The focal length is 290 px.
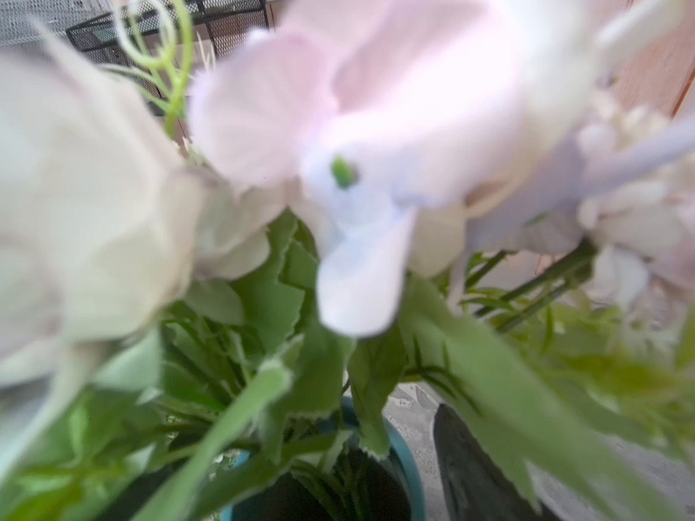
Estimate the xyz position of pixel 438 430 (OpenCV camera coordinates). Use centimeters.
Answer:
(2.6, 4.7, 8.9)

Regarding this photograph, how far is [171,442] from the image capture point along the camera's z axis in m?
0.085

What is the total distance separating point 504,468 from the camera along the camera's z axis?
0.068 meters

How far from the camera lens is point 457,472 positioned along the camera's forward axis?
0.257 ft

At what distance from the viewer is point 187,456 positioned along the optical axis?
0.069 meters

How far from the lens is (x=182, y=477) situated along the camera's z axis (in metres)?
0.062

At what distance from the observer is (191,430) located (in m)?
0.086

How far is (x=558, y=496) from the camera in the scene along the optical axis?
0.271 m

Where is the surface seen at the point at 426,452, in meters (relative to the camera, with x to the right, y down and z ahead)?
(0.076, 0.179, 0.300)

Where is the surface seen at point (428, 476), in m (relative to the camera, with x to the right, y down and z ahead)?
(0.075, 0.192, 0.287)

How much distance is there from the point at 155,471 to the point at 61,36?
2.412 ft

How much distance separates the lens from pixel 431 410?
32.8 centimetres

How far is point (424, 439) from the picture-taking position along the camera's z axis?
30.9cm
